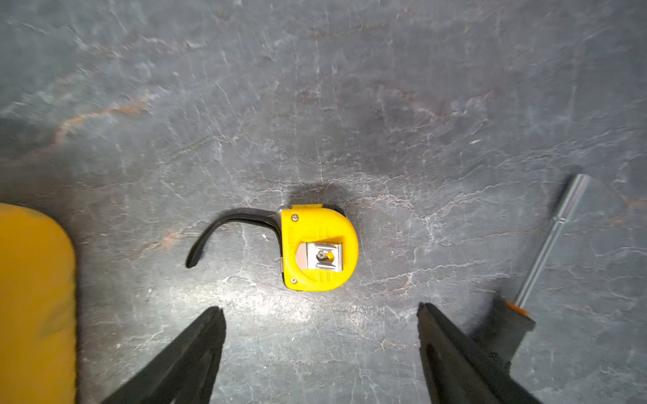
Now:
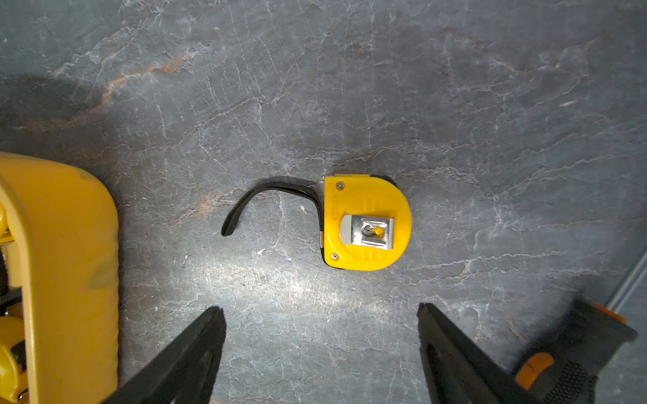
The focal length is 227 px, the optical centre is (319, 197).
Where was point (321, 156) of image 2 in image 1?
[279, 188]
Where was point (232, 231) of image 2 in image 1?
[196, 262]
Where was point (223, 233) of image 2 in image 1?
[188, 265]
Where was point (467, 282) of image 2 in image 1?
[410, 292]
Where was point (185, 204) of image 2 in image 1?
[148, 238]
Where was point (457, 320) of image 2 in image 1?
[405, 326]
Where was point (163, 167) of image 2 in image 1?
[124, 203]
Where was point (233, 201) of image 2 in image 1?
[196, 233]
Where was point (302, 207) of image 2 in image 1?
[264, 235]
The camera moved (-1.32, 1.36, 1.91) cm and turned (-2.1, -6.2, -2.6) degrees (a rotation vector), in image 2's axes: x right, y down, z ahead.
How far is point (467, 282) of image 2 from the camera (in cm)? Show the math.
Match in image 1: (410, 292)
Lens distortion: small
With the camera's turn undone = (410, 292) rotated by (2.1, 6.2, 2.6) degrees = (434, 292)
Disparity in x = 434 - 467 = -33 px
Pixels from centre = 434 - 319 = 115 px
Depth = (focal length * move right - pixels from centre * move ahead) / disparity = (227 * (-1.32) - 115 * 1.91) / (-33) = (-299.64 - 219.65) / (-33) = -519.29 / (-33) = 15.7 cm
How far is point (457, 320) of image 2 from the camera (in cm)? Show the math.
Match in image 1: (405, 326)
Lens distortion: small, but non-square pixels can throw off triangulation
Estimated depth ~ 16.6 cm
